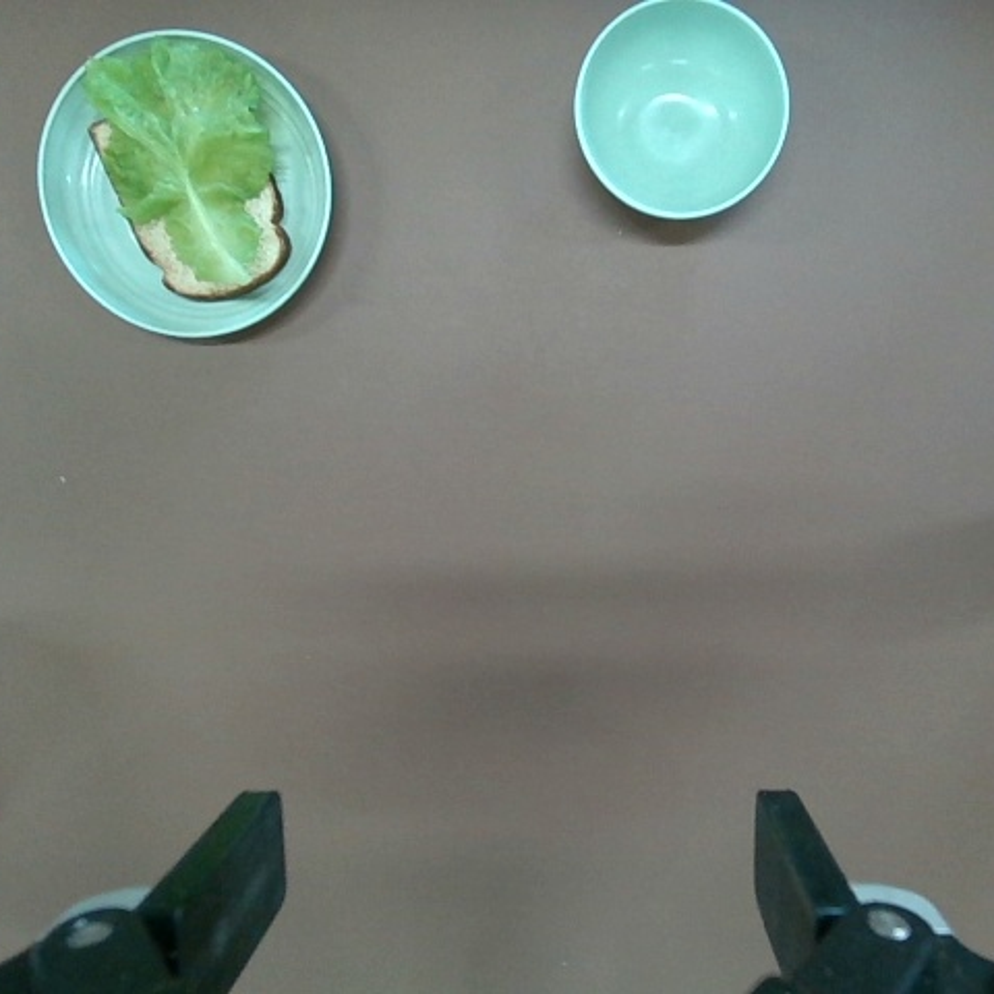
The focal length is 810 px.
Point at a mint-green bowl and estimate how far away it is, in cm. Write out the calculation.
Position in the image: (682, 94)
Endpoints: (574, 109), (787, 109)
Apparent size = 787 − 574 = 213 px
Real size ≈ 13.7 cm
Distance from the camera = focal length × real size ÷ apparent size = 810 × 13.7 ÷ 213 = 52.1 cm
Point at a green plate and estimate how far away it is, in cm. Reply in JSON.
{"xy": [94, 239], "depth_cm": 55.5}
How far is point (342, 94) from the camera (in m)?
0.553
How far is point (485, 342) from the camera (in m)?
0.577
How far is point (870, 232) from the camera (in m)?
0.563
